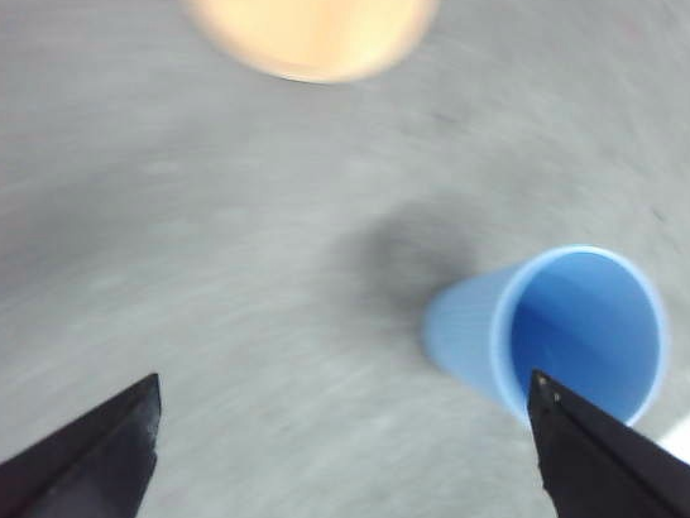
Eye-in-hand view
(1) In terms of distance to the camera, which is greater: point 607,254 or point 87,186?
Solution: Point 87,186.
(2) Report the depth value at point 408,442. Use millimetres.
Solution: 338 millimeters or so.
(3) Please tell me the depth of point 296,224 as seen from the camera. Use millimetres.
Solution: It's roughly 334 millimeters from the lens.
